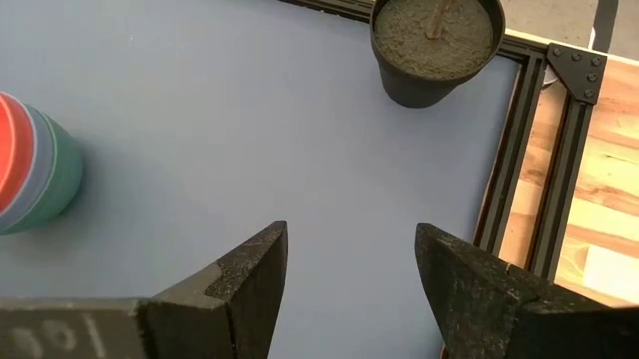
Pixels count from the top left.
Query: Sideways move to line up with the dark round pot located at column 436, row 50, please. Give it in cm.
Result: The lateral offset of the dark round pot located at column 436, row 50 from the gripper fingertips is 9.5 cm right.
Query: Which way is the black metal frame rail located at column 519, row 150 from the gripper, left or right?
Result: With respect to the fingers, the black metal frame rail located at column 519, row 150 is located on the right.
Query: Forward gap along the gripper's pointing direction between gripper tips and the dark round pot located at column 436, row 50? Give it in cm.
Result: Ignoring sideways offset, the dark round pot located at column 436, row 50 is ahead of the fingertips along the gripper's axis by 23.2 cm.
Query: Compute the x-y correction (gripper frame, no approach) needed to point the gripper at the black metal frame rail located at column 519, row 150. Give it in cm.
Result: The sideways and vertical offset from the gripper's axis to the black metal frame rail located at column 519, row 150 is 20.1 cm right and 3.5 cm down.
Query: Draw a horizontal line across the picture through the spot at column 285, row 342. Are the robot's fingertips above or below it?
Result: In the picture, the robot's fingertips are above the spot at column 285, row 342.
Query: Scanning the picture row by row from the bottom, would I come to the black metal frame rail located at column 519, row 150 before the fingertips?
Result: No.
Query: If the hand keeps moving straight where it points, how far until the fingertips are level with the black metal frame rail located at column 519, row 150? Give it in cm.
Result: To be level with the black metal frame rail located at column 519, row 150, the gripper must still advance 24.3 cm.
